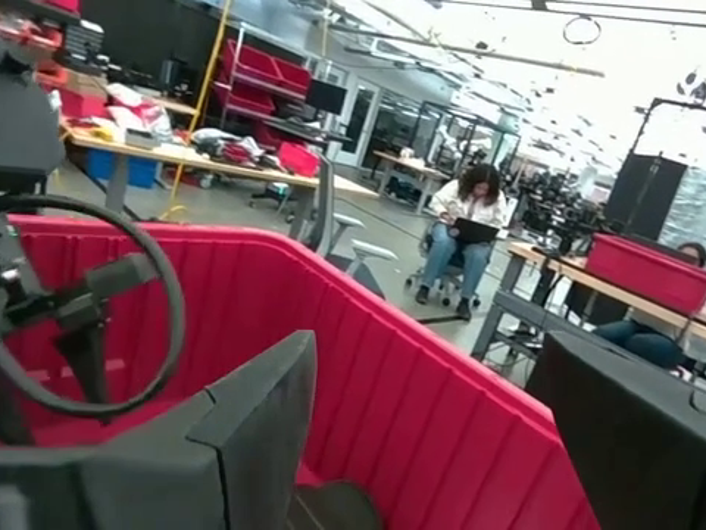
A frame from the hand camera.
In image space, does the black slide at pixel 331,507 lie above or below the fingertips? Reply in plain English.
The black slide at pixel 331,507 appears below the fingertips in the photo.

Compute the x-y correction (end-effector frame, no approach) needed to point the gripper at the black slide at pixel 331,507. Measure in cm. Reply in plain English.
To face the black slide at pixel 331,507 head-on, the hand should translate 5.2 centimetres to the left and 27.1 centimetres down.

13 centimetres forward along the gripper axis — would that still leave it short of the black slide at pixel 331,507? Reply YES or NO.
YES

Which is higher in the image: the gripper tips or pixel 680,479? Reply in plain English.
The gripper tips are higher in the image.

